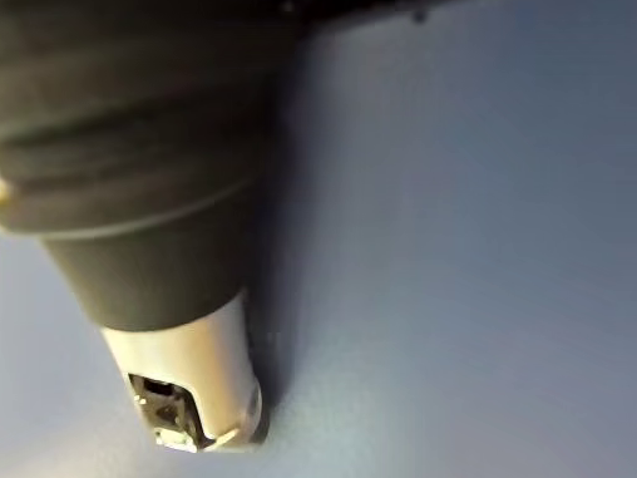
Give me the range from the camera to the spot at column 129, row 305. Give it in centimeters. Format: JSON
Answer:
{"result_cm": 6}
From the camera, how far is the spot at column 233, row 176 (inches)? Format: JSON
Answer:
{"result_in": 2}
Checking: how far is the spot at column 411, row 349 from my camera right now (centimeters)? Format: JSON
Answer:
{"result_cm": 7}
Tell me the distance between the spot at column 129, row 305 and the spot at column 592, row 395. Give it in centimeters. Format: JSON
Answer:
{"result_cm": 8}
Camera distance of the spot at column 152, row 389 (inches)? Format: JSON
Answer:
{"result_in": 3}
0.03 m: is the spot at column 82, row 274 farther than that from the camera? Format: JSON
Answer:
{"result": true}
